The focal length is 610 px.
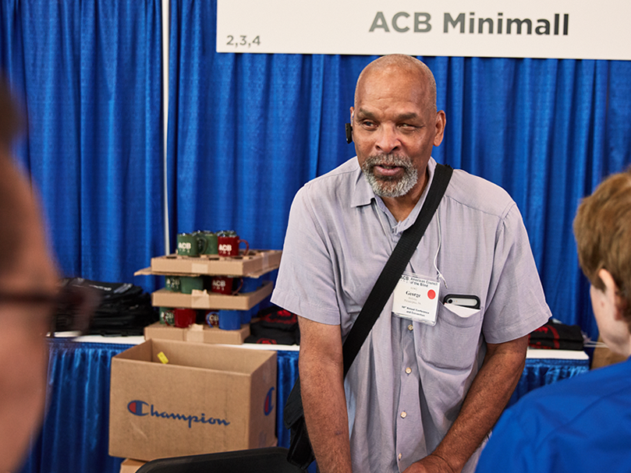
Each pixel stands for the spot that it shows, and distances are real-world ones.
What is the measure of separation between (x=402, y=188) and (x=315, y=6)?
2.05 m

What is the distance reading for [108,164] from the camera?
355 cm

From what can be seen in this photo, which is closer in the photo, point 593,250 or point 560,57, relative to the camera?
point 593,250

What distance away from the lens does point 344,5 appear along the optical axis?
3.19m

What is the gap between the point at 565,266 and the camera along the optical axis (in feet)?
10.6

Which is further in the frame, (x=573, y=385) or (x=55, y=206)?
(x=55, y=206)

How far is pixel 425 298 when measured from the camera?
1.46 m

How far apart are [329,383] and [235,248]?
165cm

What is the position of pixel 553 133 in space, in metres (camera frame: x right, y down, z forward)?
(1.31, -0.57, 3.28)

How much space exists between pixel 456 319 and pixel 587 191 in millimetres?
2142

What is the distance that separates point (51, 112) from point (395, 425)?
2.92m

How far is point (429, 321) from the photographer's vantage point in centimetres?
146

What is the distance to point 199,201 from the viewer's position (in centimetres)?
356

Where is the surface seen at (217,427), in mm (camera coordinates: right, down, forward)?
(-381, 748, 2420)

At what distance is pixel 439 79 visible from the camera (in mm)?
3260

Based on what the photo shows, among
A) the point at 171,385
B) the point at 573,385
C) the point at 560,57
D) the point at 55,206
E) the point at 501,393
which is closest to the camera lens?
the point at 573,385

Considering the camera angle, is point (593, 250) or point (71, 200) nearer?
point (593, 250)

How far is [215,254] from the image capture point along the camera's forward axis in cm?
306

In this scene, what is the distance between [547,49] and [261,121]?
1.58 metres

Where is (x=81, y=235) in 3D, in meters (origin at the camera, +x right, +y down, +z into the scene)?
(-1.35, 0.00, 3.64)

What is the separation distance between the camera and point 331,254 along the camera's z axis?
154cm

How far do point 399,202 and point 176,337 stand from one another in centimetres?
175

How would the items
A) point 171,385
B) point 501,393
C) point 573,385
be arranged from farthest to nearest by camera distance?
1. point 171,385
2. point 501,393
3. point 573,385
